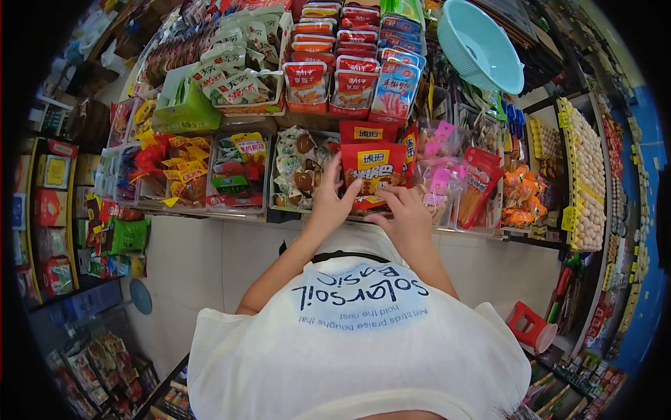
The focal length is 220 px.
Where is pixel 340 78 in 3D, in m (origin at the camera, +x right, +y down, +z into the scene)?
(-0.005, -0.221, 0.288)

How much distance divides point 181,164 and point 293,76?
363 millimetres

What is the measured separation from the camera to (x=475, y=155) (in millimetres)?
450

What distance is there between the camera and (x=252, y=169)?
0.47 meters

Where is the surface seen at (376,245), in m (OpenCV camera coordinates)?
(0.069, 0.056, 0.449)

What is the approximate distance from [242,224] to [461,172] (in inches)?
52.94

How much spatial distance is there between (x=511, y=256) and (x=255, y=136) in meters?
2.27

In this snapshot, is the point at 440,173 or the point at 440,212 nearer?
the point at 440,173

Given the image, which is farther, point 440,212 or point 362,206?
point 440,212

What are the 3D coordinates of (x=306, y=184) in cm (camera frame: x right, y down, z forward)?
(-8.5, -7.8, 47.9)

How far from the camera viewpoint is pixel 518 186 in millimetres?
434

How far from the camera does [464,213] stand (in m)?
0.54

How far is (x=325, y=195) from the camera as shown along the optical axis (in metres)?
0.36

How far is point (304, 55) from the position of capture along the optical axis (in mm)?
278

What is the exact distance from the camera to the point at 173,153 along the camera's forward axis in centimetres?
47.7

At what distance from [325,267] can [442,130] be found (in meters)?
0.36

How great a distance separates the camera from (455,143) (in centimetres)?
47.2

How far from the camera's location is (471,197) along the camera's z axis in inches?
20.03

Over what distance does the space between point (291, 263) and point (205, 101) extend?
0.35m

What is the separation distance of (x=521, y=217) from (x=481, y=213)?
6.10 inches
